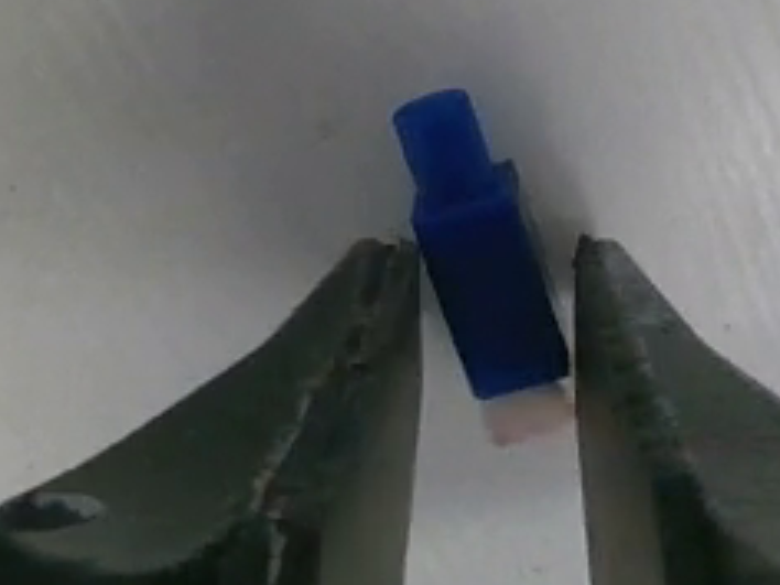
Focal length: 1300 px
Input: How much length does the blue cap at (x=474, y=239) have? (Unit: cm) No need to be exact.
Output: It comes to about 3 cm.
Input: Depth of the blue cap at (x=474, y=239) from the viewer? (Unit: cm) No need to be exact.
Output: Somewhere near 14 cm.
